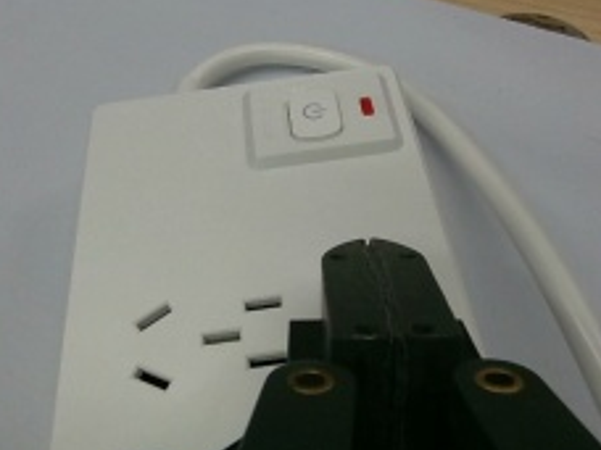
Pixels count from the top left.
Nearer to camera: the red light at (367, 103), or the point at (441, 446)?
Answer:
The point at (441, 446).
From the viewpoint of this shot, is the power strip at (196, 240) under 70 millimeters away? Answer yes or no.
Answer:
No.
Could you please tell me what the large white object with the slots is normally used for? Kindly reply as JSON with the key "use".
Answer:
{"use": "supplying electricity to plugged-in devices"}
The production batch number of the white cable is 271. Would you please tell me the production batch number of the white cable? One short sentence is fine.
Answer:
The white cable's production batch number is 271.
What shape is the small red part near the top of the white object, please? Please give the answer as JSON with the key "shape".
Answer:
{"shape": "rectangle"}
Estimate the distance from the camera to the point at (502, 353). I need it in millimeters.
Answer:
136 millimeters.
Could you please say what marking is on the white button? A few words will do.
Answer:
A power symbol
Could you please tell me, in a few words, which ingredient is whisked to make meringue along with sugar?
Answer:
Egg whites
